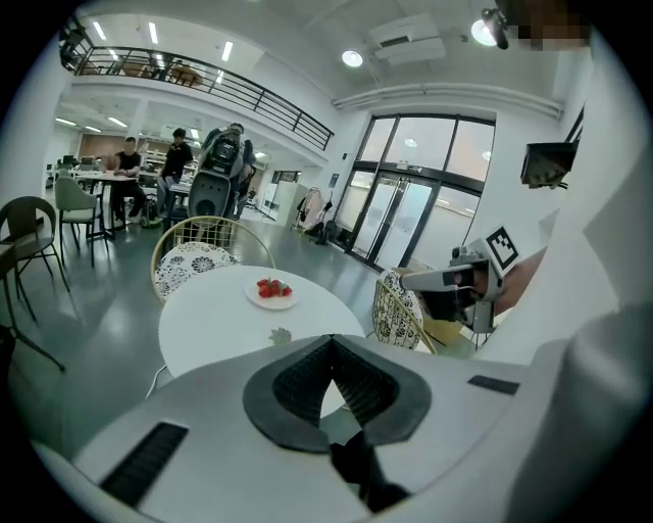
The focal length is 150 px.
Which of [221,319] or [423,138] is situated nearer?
[221,319]

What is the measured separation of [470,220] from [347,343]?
3.902m

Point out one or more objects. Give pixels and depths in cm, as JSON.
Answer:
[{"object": "plate", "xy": [274, 303], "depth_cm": 38.5}]

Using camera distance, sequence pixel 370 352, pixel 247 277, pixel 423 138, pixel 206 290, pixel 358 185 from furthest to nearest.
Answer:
pixel 358 185 → pixel 423 138 → pixel 247 277 → pixel 206 290 → pixel 370 352

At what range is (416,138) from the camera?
308.8cm

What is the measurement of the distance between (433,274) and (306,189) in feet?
17.398

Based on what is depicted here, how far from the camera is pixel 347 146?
13.708ft

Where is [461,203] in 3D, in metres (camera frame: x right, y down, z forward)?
(2.843, -1.237, 2.609)

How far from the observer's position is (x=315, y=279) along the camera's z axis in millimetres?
2344

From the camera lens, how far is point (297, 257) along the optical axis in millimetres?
2900

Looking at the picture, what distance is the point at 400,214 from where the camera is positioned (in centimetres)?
354.1

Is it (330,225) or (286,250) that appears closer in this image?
(286,250)

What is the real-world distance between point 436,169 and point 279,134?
13.600ft

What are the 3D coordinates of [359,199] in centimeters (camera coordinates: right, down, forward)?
(87.9, -179.9, 428.8)

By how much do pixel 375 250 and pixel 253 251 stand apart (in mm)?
2928

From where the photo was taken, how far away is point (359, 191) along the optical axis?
429.9 cm

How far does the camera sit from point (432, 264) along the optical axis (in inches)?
120.06

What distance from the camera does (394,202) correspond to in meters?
3.632
